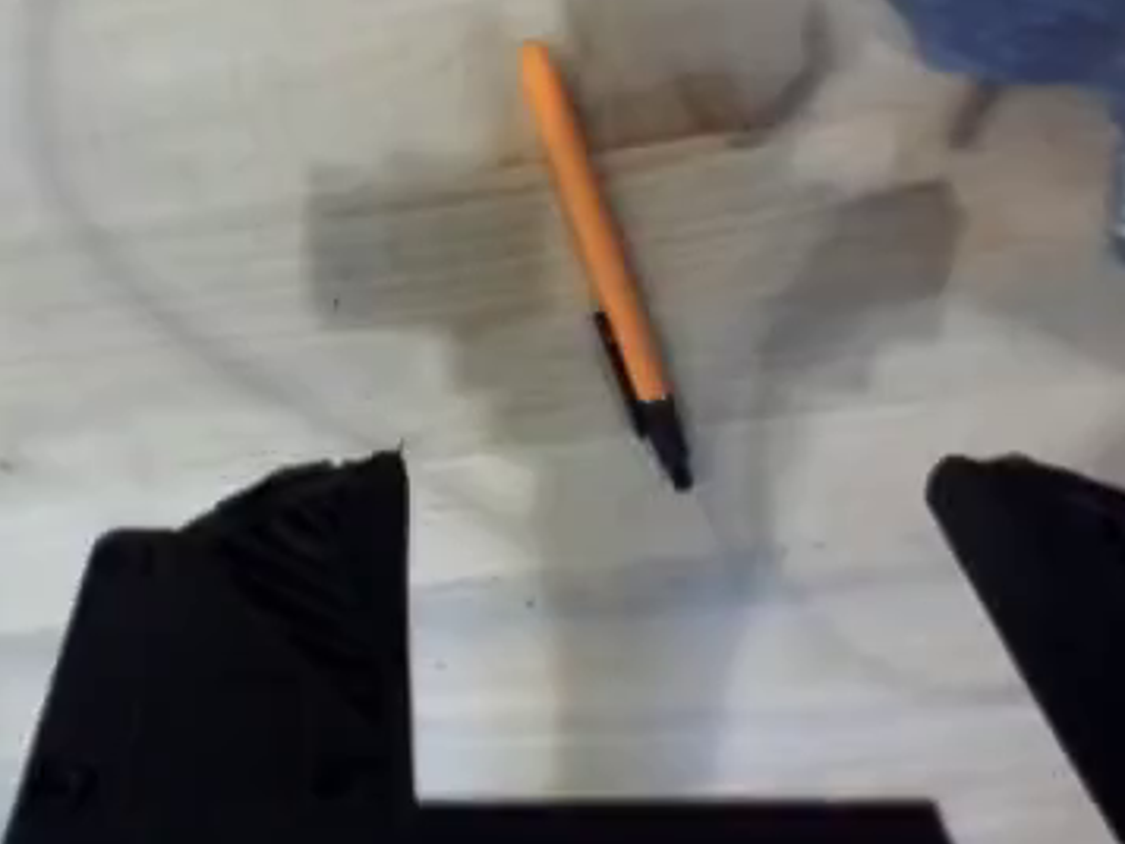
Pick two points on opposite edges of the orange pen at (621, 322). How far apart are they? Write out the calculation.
Physical size ≈ 14.5 cm
Edges: (526, 46), (679, 489)
Size in pixels = √((679 - 526)² + (489 - 46)²) = 469 px
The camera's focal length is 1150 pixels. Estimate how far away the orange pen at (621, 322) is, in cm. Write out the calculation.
Depth = focal length × physical size / size in pixels = 1150 × 14.5 / 469 = 35.6 cm
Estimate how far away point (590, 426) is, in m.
0.37
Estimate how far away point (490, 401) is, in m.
0.37
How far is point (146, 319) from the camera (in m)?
0.37
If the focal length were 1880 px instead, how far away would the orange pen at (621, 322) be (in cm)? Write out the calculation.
Depth = focal length × physical size / size in pixels = 1880 × 14.5 / 469 = 58.1 cm
